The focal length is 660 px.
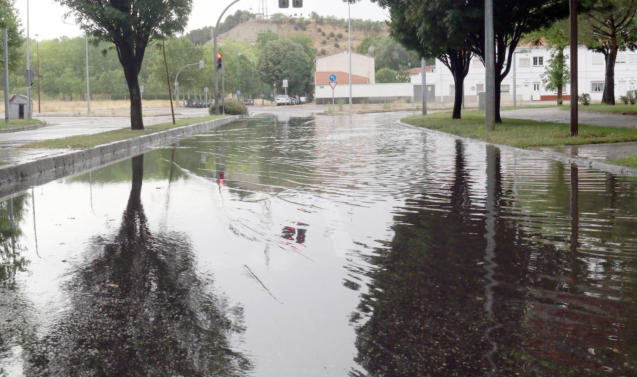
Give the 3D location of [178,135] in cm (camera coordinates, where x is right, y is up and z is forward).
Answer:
(-576, 219, 2711)

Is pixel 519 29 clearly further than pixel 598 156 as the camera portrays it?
Yes

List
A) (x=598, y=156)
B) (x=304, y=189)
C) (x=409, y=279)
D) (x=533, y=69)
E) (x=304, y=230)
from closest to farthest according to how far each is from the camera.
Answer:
(x=409, y=279) → (x=304, y=230) → (x=304, y=189) → (x=598, y=156) → (x=533, y=69)

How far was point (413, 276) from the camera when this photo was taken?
5195mm

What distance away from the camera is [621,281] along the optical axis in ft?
16.3

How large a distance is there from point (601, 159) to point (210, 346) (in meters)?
10.9

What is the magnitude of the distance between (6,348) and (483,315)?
289cm

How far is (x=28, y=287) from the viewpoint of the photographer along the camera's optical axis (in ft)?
16.6

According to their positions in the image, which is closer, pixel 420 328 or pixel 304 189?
pixel 420 328

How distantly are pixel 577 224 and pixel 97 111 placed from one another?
7120 cm

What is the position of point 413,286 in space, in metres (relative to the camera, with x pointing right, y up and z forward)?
(0.71, -0.73, 4.92)

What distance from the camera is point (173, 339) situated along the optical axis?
3918 millimetres

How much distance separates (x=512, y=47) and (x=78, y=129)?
1990 cm

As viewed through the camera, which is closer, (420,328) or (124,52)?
(420,328)

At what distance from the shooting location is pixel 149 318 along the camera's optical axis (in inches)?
169

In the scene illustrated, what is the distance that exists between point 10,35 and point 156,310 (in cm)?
4617

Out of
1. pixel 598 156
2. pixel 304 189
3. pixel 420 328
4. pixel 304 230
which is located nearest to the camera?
pixel 420 328

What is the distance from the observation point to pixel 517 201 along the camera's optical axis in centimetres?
873

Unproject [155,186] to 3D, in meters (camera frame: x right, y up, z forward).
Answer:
(-2.76, 0.04, 11.16)

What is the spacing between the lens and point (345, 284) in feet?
16.4

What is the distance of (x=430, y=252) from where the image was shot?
19.8 feet

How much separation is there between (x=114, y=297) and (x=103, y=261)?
120 centimetres

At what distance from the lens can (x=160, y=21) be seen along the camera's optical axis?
27.8 m
